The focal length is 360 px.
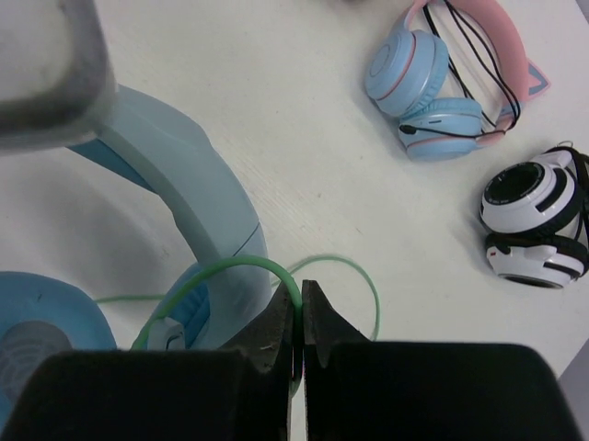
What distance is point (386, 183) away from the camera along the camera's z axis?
1.354 ft

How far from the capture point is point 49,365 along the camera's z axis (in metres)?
0.03

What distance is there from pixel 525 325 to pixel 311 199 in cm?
36.0

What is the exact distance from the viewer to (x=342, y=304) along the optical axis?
412mm

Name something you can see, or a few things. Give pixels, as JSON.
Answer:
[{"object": "pale-green cable", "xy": [246, 260]}]

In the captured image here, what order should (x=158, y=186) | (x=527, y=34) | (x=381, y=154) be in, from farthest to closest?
(x=527, y=34), (x=381, y=154), (x=158, y=186)

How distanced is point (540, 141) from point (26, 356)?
56.6 centimetres

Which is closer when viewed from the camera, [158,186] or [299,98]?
[158,186]

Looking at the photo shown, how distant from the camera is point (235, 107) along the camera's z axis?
14.03 inches

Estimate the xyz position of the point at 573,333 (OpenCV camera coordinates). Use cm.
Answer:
(40.4, 16.2, 52.6)

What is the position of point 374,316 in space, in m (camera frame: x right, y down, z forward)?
(0.088, 0.110, 0.425)

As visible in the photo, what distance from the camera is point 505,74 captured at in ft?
1.38

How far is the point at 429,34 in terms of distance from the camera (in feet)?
1.12

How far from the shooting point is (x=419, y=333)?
0.45 m

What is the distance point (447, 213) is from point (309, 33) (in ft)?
0.85

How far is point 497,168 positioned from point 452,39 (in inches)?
6.57

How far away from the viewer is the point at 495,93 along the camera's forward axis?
43.8cm

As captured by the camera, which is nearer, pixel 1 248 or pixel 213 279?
pixel 213 279
